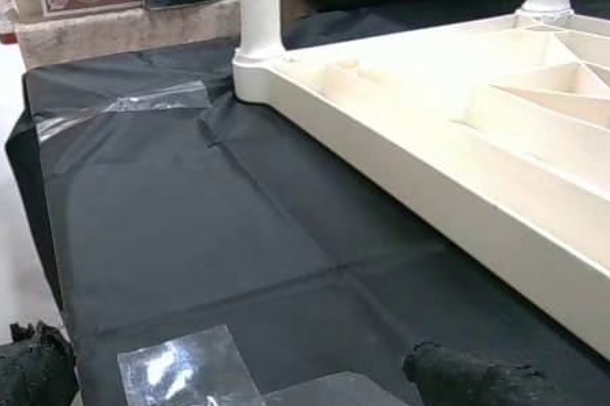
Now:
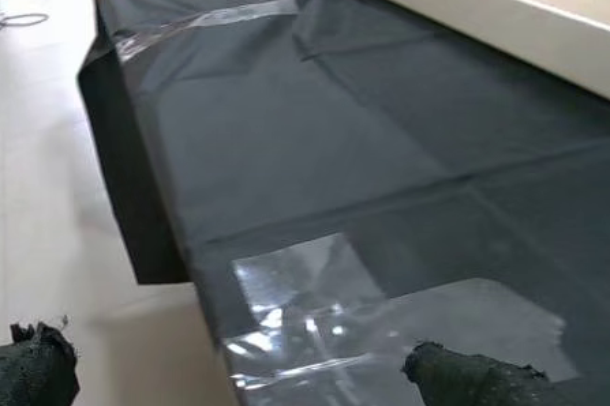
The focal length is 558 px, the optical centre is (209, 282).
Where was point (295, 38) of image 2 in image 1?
[203, 126]
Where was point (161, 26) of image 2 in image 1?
[79, 109]
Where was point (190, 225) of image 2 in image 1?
[81, 316]
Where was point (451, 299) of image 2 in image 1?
[320, 394]
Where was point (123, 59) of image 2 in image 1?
[41, 139]
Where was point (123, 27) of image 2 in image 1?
[43, 109]
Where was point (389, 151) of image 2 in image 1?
[280, 239]
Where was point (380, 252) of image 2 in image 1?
[258, 345]
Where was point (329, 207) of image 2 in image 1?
[216, 297]
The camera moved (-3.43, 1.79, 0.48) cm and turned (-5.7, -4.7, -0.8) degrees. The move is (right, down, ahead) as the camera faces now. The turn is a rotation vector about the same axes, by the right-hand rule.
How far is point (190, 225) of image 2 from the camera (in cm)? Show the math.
In image 1: (81, 316)
Lens distortion: small
Without the rotation = (81, 316) rotated by (5.7, 4.7, 0.8) degrees = (128, 259)
Parallax in x = 128 − 190 = -62 px
Pixels from centre = 128 − 209 = -81 px
Depth = (focal length × move right − pixels from centre × move ahead) / parallax = (558 × (-3.43) − (-81) × 0.48) / (-62) = (-1913.94 − (-38.88)) / (-62) = -1875.06 / (-62) = 30.2 cm
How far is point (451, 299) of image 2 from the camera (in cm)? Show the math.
In image 1: (320, 394)
Lens distortion: small
Without the rotation = (320, 394) rotated by (5.7, 4.7, 0.8) degrees = (365, 341)
Parallax in x = 365 − 451 = -86 px
Pixels from centre = 365 − 209 = 156 px
Depth = (focal length × move right − pixels from centre × move ahead) / parallax = (558 × (-3.43) − 156 × 0.48) / (-86) = (-1913.94 − 74.88) / (-86) = -1988.82 / (-86) = 23.1 cm
